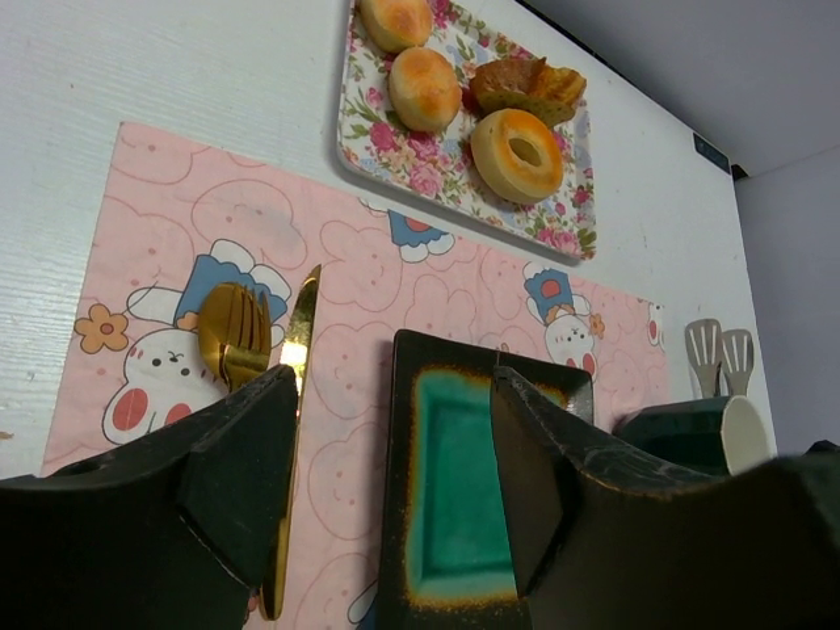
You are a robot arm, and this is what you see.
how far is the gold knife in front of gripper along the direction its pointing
4.9 inches.

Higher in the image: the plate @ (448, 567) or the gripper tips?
The gripper tips.

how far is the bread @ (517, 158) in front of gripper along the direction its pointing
12.0 inches.

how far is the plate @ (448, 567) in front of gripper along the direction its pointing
0.4 inches.

